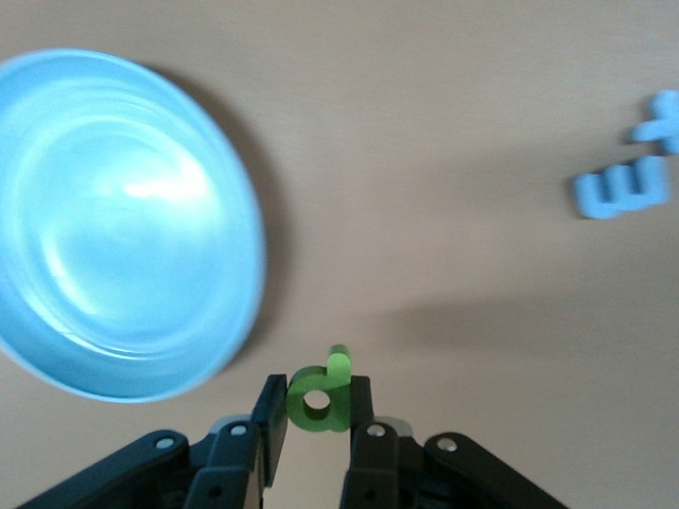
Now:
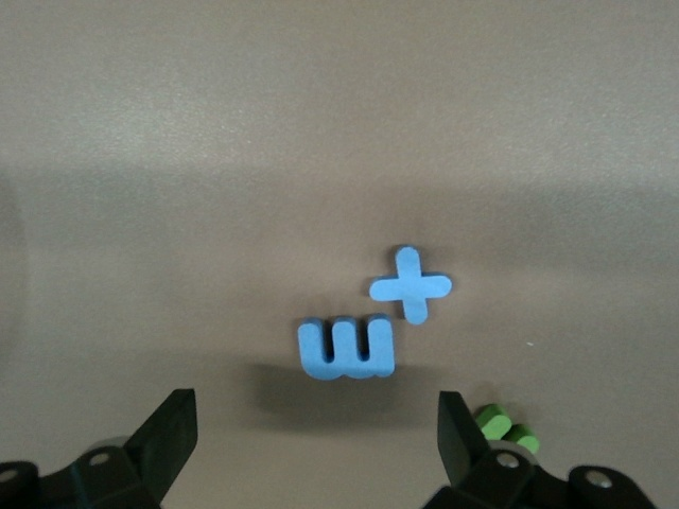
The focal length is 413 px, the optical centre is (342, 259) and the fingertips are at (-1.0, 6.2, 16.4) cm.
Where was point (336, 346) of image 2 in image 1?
[615, 187]
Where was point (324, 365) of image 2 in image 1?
[607, 206]
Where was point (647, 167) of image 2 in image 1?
out of view
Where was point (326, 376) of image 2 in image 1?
[608, 215]
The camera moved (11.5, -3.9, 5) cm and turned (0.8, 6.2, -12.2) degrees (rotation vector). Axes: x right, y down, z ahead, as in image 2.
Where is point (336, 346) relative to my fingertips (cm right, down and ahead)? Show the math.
Match in image 1: (615, 187)
Lens distortion: small
Without the rotation = (615, 187) rotated by (-0.8, -6.2, 12.2) degrees = (562, 248)
Parallax in x = 562 − 336 = 226 px
Pixels from centre = 562 − 342 = 220 px
Depth = (focal length × move right − pixels from centre × move ahead) / parallax = (413 × 11.5 − 220 × 5) / 226 = (4749.5 − 1100) / 226 = 3649.5 / 226 = 16.1 cm
Right of the camera = (x − centre x) × depth / focal length = (336 − 342) × 16.1 / 413 = -0.2 cm
Down from the camera = (y − centre y) × depth / focal length = (346 − 259) × 16.1 / 413 = 3.4 cm
From the fingertips = (right, down, depth) − fingertips = (-0.2, 3.4, 16.1) − (-1.0, 6.2, 16.4) = (0.8, -2.8, -0.3) cm
Between the fingers? no
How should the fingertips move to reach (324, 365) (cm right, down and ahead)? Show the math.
Match in image 1: (607, 206)
Lens distortion: small
Without the rotation = (607, 206) rotated by (-0.8, -6.2, 12.2) degrees = (552, 264)
Parallax in x = 552 − 324 = 228 px
Pixels from centre = 552 − 342 = 210 px
Depth = (focal length × move right − pixels from centre × move ahead) / parallax = (413 × 11.5 − 210 × 5) / 228 = (4749.5 − 1050) / 228 = 3699.5 / 228 = 16.2 cm
Right of the camera = (x − centre x) × depth / focal length = (324 − 342) × 16.2 / 413 = -0.7 cm
Down from the camera = (y − centre y) × depth / focal length = (365 − 259) × 16.2 / 413 = 4.2 cm
From the fingertips = (right, down, depth) − fingertips = (-0.7, 4.2, 16.2) − (-1.0, 6.2, 16.4) = (0.3, -2.0, -0.2) cm
Between the fingers? no
